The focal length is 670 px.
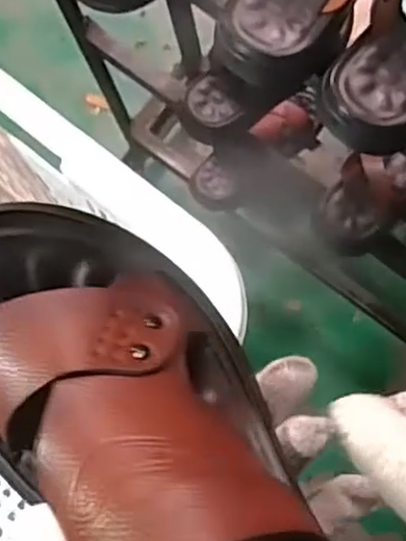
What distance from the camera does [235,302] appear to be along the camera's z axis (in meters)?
0.561

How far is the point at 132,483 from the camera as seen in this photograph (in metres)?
0.204

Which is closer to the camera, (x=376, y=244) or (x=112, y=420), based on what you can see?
(x=112, y=420)

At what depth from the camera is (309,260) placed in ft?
4.164

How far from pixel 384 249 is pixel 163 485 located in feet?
2.267

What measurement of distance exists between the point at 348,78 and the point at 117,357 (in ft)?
1.310

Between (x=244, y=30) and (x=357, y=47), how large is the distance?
0.308ft

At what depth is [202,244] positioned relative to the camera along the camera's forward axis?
590 millimetres

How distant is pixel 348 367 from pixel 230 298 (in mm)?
774

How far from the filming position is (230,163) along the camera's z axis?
1.265 metres

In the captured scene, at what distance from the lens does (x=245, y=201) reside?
1.283 meters

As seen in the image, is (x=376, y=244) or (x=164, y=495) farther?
(x=376, y=244)

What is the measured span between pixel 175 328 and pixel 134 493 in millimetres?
71

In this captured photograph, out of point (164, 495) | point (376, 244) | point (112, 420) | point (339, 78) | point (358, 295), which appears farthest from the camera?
point (358, 295)

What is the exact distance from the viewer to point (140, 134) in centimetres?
129.1

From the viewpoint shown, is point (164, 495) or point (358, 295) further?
point (358, 295)

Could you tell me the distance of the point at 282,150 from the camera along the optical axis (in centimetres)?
125.0

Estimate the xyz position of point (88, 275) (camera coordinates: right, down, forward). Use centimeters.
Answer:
(-4.6, 0.3, 28.4)

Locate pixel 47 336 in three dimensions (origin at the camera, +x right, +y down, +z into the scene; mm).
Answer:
(-56, 25, 251)

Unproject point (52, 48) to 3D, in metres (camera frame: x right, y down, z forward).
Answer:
(-0.308, -0.457, 1.512)

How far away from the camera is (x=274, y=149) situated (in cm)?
125.1

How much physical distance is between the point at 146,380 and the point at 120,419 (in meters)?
0.017

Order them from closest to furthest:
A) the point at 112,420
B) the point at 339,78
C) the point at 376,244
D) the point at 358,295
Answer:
the point at 112,420 < the point at 339,78 < the point at 376,244 < the point at 358,295
